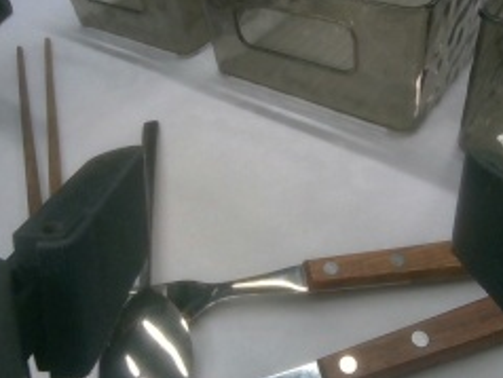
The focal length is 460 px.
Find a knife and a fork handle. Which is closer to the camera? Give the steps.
Knife: at (472, 328), depth ≈ 16.2 cm
Fork handle: at (419, 265), depth ≈ 18.3 cm
Comparison: 16.2 < 18.3
Closer to the camera: knife
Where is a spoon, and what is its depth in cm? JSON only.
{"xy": [146, 362], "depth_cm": 17.8}
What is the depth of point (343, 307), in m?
0.187
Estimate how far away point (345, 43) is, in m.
0.268
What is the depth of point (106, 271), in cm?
7.8
